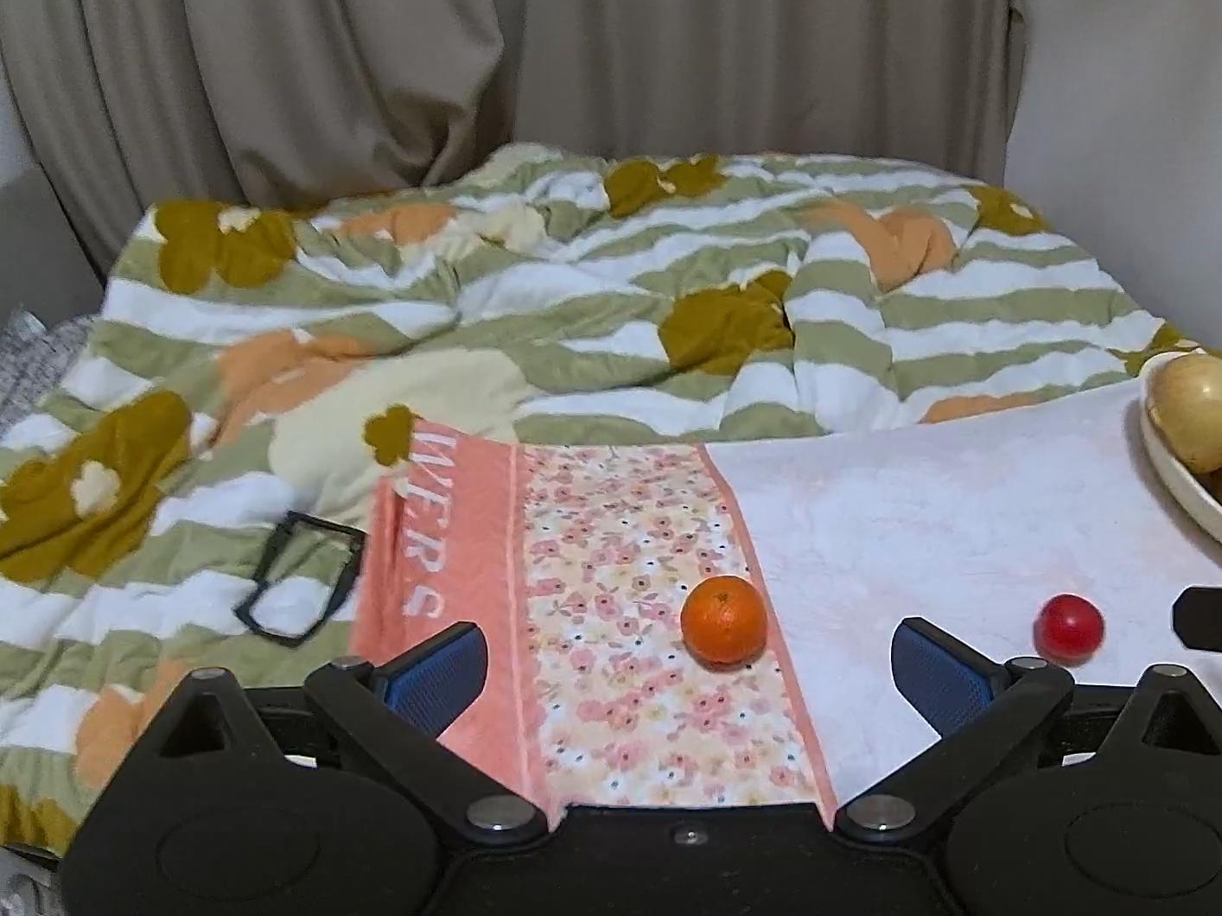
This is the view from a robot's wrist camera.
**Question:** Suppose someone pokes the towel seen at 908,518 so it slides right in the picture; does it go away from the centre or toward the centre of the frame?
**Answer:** away from the centre

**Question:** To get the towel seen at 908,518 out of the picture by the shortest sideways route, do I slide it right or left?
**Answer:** right

